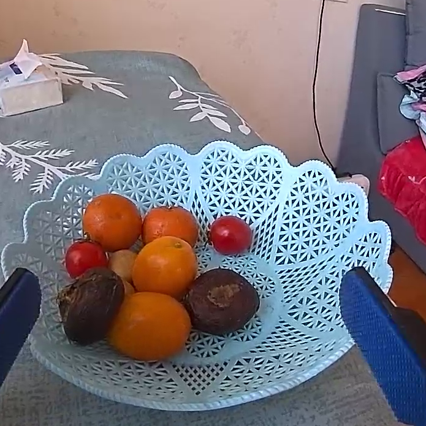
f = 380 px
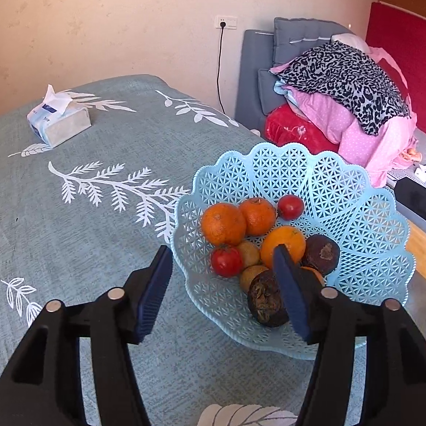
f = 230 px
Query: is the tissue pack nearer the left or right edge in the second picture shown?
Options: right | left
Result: left
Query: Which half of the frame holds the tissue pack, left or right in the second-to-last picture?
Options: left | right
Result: left
